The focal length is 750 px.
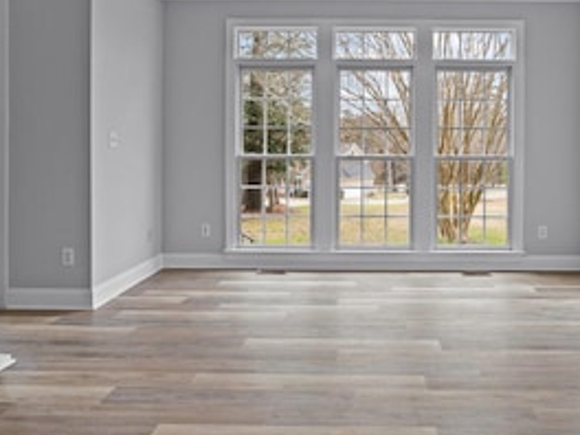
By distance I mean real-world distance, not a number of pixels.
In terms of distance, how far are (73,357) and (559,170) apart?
4.59 m

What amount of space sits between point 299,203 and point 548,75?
8.68 ft

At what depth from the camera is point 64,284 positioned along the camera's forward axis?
5.66 meters

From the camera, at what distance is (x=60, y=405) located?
360 centimetres

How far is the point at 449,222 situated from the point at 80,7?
3.80 m

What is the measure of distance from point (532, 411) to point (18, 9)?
4423mm

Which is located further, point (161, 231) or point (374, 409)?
point (161, 231)

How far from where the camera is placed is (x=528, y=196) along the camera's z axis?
6.86 metres

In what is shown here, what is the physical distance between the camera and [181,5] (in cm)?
705

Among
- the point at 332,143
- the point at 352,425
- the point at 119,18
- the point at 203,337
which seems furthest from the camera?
the point at 332,143

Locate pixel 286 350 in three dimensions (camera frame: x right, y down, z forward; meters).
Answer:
(0.00, 0.75, 4.38)

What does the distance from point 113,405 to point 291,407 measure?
80 centimetres

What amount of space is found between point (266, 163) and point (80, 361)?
3324 mm

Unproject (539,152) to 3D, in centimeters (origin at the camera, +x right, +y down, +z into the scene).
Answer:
(235, -61, 680)

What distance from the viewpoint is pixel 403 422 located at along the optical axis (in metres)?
3.23

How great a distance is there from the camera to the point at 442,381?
12.3 ft

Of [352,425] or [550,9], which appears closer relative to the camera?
[352,425]

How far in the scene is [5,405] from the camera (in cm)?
363

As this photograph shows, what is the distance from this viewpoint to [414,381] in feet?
12.4

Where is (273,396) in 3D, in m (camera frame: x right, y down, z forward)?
(-0.06, 0.82, 3.61)

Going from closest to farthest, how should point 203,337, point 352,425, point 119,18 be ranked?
point 352,425 < point 203,337 < point 119,18

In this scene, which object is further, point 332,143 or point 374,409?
point 332,143

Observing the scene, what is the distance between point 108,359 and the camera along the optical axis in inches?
170
